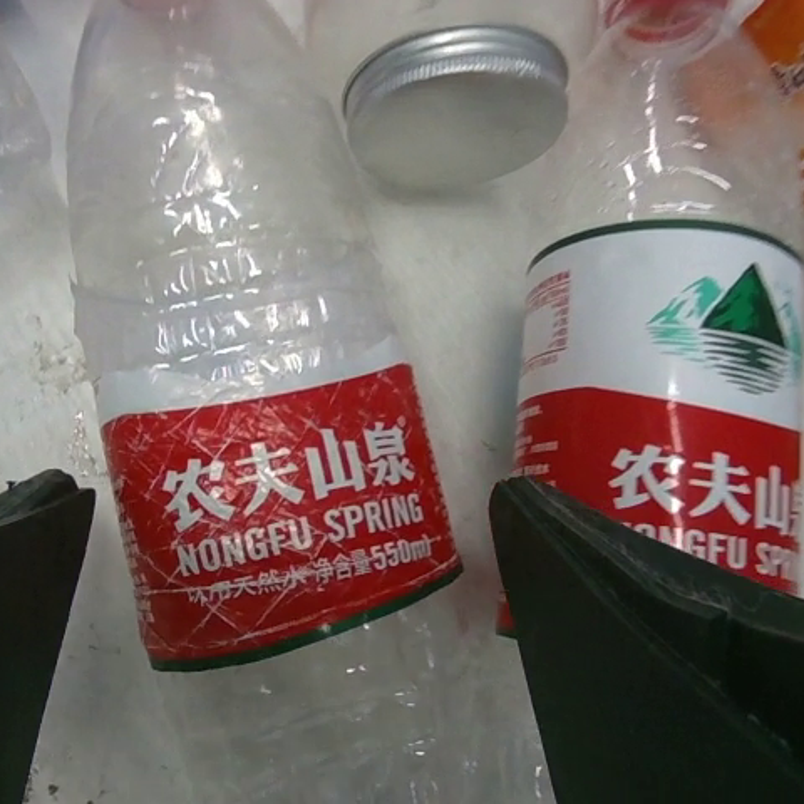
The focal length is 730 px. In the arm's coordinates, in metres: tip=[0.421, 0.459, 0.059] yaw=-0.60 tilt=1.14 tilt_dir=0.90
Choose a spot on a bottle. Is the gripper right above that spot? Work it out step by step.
Bottle: pixel (285, 528)
Spot straight below the gripper: (288, 490)
Gap right in the image ≈ -0.002 m
Gap up in the image ≈ -0.009 m
Image right, in the arm's axes = (cos(yaw), sin(yaw)) = (cos(-0.60), sin(-0.60)) = (0.825, -0.565)
Image up, in the arm's axes = (-sin(yaw), cos(yaw)) = (0.565, 0.825)
Move = gap right · image right + gap up · image up = -0.002 · (0.825, -0.565) + (-0.009) · (0.565, 0.825) = (-0.007, -0.006) m
Target = tip + move = (0.421, 0.459) + (-0.007, -0.006) = (0.414, 0.453) m
Distance to move = √((-0.007)² + (-0.006)²) = 0.009 m
Lined up (within 0.02 m)? 0.009 < 0.02, so yes
